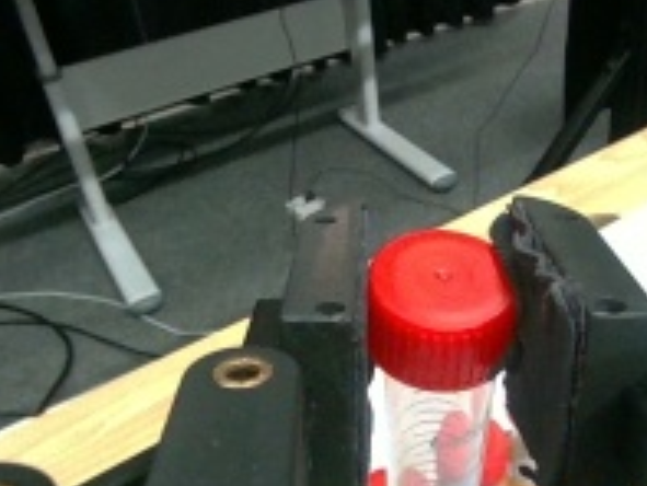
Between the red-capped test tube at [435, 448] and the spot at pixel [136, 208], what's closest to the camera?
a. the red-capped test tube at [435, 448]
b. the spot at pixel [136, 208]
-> a
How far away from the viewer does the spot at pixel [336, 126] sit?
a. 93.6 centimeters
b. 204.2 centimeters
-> b
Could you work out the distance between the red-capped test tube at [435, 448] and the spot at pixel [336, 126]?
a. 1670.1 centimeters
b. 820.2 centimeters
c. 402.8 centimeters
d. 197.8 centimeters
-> d
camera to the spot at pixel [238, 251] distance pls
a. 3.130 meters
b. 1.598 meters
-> b
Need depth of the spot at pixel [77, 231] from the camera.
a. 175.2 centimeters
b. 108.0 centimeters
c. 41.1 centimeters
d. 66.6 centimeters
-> a
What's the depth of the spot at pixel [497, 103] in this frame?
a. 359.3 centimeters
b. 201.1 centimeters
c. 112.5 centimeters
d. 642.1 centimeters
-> b
